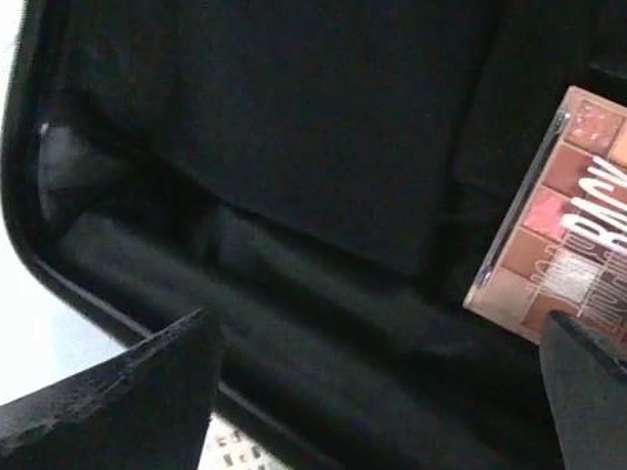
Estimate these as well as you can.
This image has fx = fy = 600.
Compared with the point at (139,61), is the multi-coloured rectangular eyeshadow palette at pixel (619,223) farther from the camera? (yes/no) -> no
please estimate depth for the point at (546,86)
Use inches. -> roughly 9.0 in
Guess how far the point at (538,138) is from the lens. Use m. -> roughly 0.231 m
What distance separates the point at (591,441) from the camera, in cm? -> roughly 10.7 cm
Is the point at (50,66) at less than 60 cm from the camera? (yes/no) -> yes
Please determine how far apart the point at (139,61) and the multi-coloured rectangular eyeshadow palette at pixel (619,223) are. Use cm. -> roughly 30.5 cm
